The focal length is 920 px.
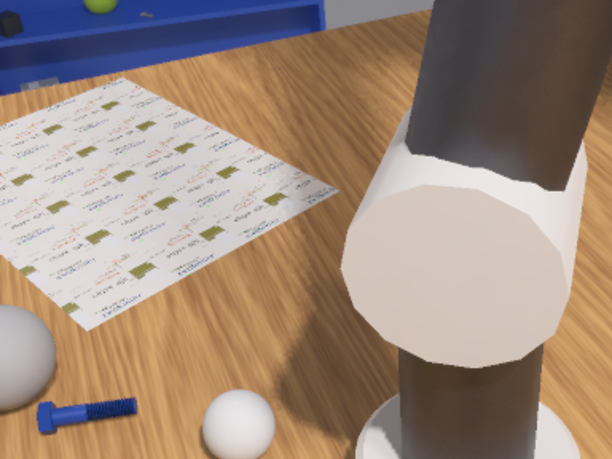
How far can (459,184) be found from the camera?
0.942ft

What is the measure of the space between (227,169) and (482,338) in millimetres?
415

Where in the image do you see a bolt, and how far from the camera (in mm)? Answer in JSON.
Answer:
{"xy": [82, 413], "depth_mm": 489}

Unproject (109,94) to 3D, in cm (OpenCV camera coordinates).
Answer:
(-17.7, -12.2, 83.1)

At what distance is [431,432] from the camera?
1.228 feet

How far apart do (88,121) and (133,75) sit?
92mm

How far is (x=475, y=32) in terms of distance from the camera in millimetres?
271

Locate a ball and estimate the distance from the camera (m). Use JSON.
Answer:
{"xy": [238, 426], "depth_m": 0.443}

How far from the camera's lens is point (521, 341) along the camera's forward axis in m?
0.313

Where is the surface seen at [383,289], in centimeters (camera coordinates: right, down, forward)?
(2.7, 2.1, 31.9)

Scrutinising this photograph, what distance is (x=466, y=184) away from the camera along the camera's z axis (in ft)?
0.941

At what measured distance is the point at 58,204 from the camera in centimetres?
68.3

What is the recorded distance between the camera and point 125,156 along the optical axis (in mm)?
735

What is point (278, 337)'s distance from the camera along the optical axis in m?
0.542
